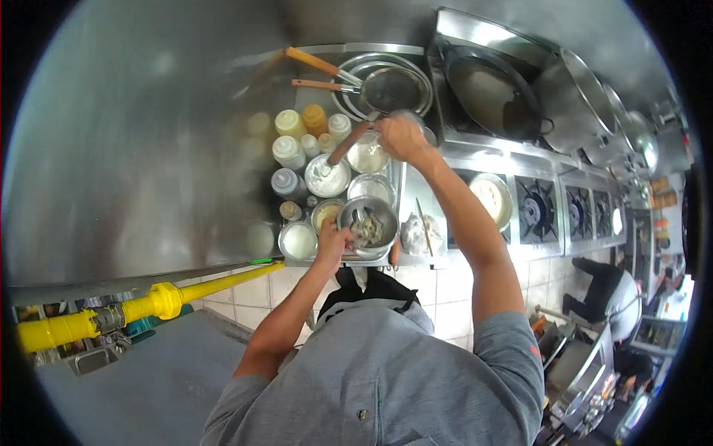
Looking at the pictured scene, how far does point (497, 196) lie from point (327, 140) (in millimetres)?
640

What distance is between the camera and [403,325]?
435 mm

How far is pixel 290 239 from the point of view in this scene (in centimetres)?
72.5

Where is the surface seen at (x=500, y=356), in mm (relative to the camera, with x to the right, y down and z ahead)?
(176, 159, 193)

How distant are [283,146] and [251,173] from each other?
0.405 feet

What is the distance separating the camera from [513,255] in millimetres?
1433

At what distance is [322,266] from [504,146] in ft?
2.850

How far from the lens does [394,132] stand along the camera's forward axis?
0.405 metres

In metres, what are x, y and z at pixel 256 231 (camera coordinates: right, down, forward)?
(-0.289, 0.030, 0.650)

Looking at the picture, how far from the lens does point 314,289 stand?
0.465 metres

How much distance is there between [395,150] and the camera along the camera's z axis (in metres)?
0.411

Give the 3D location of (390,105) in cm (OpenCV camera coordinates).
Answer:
(13.1, -39.7, 70.6)

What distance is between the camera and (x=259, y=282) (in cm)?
146.3

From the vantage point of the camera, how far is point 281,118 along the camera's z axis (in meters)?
0.553

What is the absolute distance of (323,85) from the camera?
2.142 ft

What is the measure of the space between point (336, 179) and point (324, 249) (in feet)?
0.943
